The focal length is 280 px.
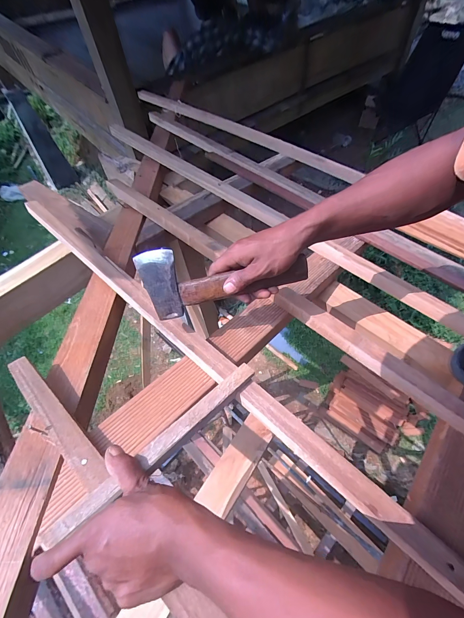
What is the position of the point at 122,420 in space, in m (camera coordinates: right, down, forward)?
(-0.149, 0.156, 0.376)

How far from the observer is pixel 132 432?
0.365m

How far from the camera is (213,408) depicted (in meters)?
0.352

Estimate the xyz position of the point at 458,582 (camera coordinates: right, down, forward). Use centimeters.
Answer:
(23.4, 28.3, 25.0)

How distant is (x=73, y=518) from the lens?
0.265 m

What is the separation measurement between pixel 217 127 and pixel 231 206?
1.758ft

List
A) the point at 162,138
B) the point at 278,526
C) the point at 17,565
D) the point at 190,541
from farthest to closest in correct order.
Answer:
the point at 278,526, the point at 162,138, the point at 17,565, the point at 190,541

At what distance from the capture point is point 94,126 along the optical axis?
2.159m

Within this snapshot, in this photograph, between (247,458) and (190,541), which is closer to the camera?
(190,541)

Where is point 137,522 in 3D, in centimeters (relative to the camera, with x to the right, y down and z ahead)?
(-8.5, 19.4, 23.9)

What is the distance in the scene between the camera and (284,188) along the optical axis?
81.8 centimetres

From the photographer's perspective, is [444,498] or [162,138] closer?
[444,498]

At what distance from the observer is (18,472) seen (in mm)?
339

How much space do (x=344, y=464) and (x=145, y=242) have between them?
0.591 meters

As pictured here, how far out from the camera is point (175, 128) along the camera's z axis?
3.226 ft

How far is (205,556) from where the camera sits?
204mm

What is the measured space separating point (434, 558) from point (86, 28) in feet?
6.369

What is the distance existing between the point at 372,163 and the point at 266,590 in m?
2.743

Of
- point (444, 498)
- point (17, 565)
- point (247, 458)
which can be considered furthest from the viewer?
point (247, 458)

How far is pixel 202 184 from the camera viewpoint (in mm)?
808

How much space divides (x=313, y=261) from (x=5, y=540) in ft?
2.140

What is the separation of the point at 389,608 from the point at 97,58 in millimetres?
1990

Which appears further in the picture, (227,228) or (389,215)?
(227,228)
